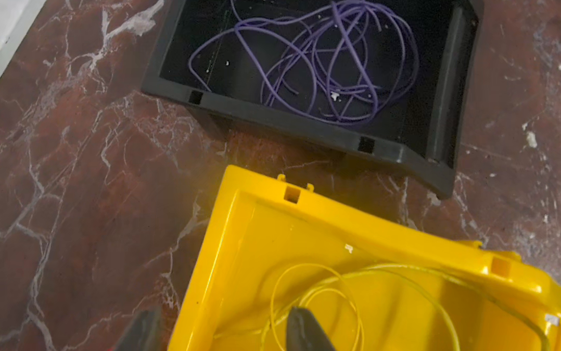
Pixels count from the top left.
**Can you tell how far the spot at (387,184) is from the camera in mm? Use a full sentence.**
The distance from the camera to the spot at (387,184) is 252 mm.

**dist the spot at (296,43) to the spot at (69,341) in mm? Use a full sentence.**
In the real scene, the spot at (296,43) and the spot at (69,341) are separated by 261 mm, point to point.

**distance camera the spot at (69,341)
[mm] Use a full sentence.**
The distance from the camera to the spot at (69,341) is 242 mm.

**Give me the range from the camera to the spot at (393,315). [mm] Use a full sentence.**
Looking through the camera, the spot at (393,315) is about 238 mm away.

